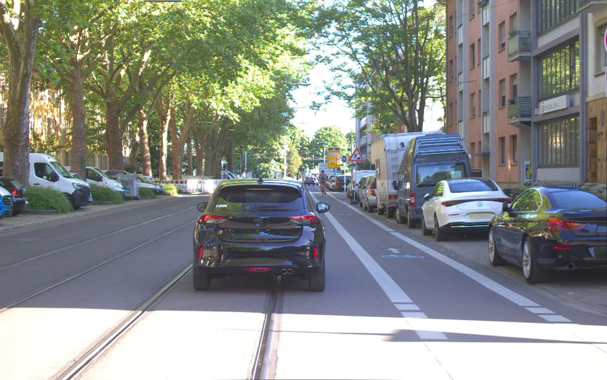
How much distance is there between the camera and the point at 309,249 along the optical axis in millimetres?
12958

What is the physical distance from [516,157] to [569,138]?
965cm

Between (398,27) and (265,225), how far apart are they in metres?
56.0

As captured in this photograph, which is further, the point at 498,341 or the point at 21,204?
the point at 21,204

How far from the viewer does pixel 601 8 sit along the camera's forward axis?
3729cm

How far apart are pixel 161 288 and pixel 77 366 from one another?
5.78 metres

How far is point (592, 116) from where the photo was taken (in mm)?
38999

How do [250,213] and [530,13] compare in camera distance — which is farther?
[530,13]

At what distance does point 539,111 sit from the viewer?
47144 millimetres

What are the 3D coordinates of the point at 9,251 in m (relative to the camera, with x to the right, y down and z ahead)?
(-5.70, 1.27, 21.11)

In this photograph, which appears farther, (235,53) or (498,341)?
(235,53)

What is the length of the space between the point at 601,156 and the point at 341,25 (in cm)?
3572

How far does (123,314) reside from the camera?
38.3 feet

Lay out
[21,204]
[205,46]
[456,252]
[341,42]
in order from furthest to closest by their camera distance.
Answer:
[341,42], [205,46], [21,204], [456,252]

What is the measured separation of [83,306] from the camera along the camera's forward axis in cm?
1234

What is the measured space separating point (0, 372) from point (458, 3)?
67.5m

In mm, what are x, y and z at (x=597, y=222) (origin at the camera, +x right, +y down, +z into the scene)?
(3930, 483, 14357)

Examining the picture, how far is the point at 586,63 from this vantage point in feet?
134

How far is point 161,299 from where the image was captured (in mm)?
13150

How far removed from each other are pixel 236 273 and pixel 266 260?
40 cm

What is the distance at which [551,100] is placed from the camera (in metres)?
46.2

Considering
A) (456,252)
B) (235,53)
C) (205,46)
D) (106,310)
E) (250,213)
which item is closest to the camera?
(106,310)

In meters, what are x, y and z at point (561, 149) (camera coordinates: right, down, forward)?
(10.69, -1.49, 44.48)
